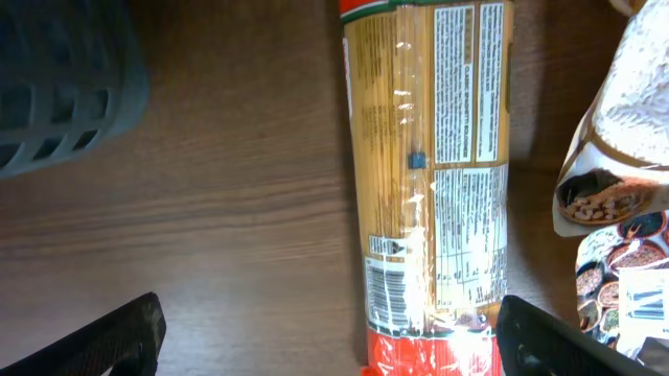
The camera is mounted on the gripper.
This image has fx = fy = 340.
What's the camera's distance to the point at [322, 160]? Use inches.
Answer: Estimated at 8.7 inches.
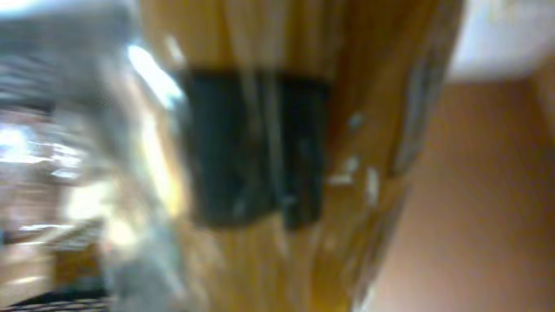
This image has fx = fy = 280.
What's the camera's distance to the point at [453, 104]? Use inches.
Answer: Estimated at 21.4 inches.
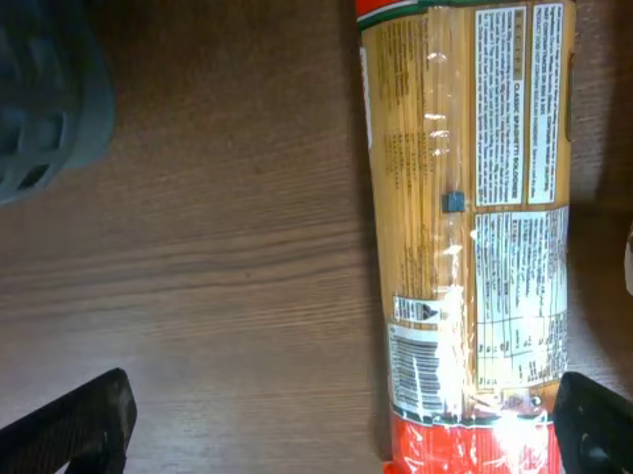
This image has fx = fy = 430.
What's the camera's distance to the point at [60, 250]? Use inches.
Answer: Estimated at 10.9 inches.
